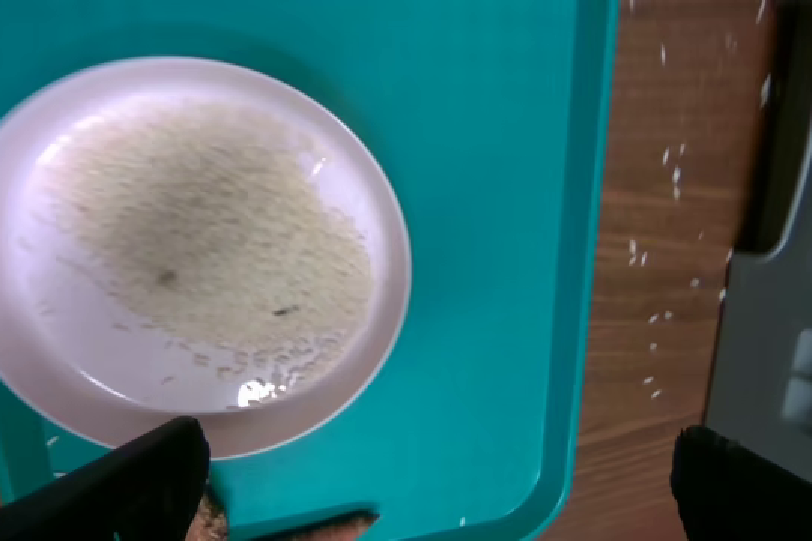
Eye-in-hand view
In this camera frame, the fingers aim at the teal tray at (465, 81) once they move up.
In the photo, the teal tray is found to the right of the gripper.
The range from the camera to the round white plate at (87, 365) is 22.7 centimeters.
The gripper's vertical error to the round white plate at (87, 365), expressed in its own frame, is 6.7 centimeters down.
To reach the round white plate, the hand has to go left.
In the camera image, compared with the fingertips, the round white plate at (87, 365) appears higher.
